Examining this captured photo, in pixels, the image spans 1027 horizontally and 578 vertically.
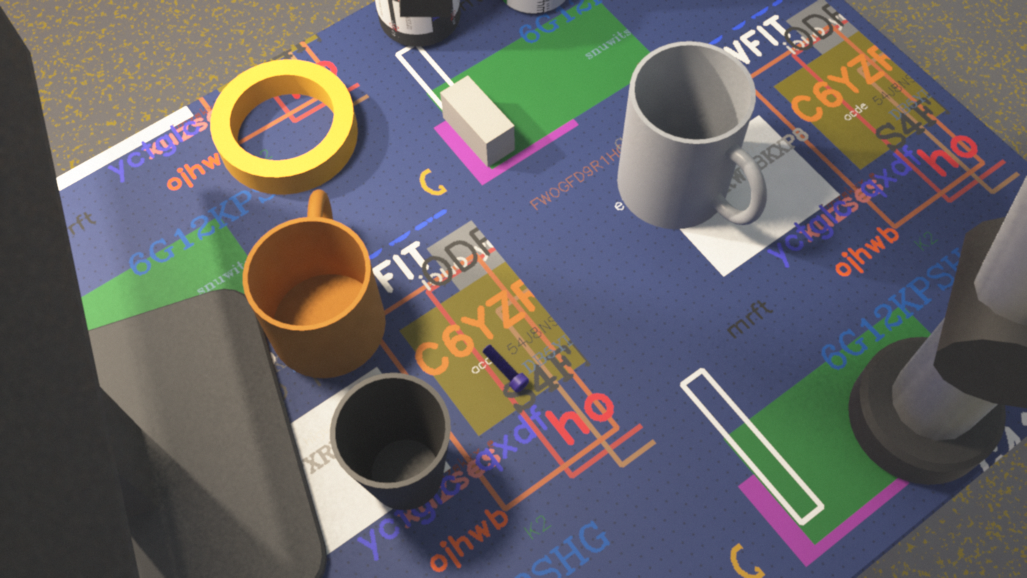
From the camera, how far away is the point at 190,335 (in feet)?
2.377

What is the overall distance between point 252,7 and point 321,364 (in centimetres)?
108.9

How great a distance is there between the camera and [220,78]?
1582 millimetres

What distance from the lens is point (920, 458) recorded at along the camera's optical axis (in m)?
0.655

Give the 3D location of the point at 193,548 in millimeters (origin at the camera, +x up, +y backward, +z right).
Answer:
(-159, -661, -196)

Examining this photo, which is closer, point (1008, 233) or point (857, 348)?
point (1008, 233)

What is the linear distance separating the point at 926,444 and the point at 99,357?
0.532 m

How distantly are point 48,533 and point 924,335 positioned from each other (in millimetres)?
554

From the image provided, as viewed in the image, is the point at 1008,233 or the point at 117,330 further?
the point at 117,330

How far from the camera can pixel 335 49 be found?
84.3cm

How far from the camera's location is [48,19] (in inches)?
64.41

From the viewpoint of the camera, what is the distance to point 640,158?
71.2 centimetres

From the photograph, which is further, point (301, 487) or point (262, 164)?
point (262, 164)

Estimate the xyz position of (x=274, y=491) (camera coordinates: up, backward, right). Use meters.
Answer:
(-0.126, -0.676, -0.149)

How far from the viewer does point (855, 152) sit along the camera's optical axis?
794mm

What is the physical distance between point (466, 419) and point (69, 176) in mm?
351

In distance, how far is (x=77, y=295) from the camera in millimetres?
606

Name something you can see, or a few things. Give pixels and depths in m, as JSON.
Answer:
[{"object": "mug", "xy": [688, 109], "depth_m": 0.767}]
